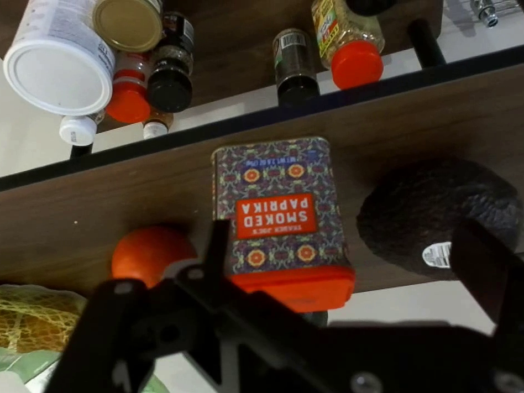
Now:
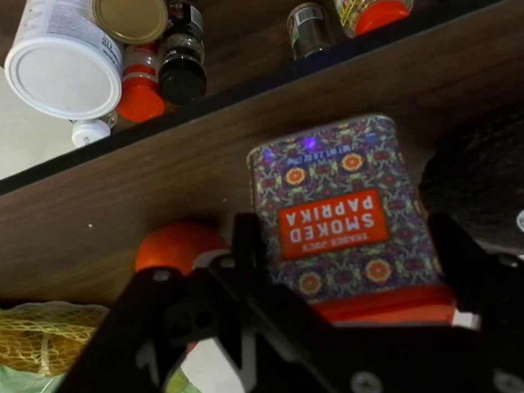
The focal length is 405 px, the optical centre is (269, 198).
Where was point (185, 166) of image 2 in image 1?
[165, 181]
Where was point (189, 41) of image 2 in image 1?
[179, 53]
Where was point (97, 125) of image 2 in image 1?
[84, 121]
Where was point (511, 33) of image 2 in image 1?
[431, 110]
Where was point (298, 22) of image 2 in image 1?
[283, 45]
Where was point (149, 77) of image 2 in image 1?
[139, 82]
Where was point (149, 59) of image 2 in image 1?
[140, 65]
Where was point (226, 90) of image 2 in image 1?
[205, 126]
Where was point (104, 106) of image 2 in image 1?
[94, 105]
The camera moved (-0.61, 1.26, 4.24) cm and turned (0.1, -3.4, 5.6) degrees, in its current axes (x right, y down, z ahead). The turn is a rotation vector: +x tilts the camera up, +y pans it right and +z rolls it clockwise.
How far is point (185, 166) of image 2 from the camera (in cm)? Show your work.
In image 1: (165, 181)
Lens distortion: small
With the camera's turn undone = (165, 181) rotated by (-0.1, 3.4, -5.6) degrees = (189, 191)
Shift in y = 191 − 166 = 25 px
Pixels from centre = 191 − 198 = -7 px
Depth = (focal length × move down − pixels from centre × move ahead) / shift = (405 × 1.26 − (-7) × 4.24) / 25 = (510.3 − (-29.68)) / 25 = 539.98 / 25 = 21.6 cm
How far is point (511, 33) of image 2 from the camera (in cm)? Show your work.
In image 1: (431, 110)
Lens distortion: small
With the camera's turn undone = (431, 110) rotated by (-0.1, 3.4, -5.6) degrees = (450, 92)
Shift in x = 450 − 511 = -61 px
Pixels from centre = 450 − 269 = 181 px
Depth = (focal length × move right − pixels from centre × move ahead) / shift = (405 × (-0.61) − 181 × 4.24) / (-61) = (-247.05 − 767.44) / (-61) = -1014.49 / (-61) = 16.6 cm
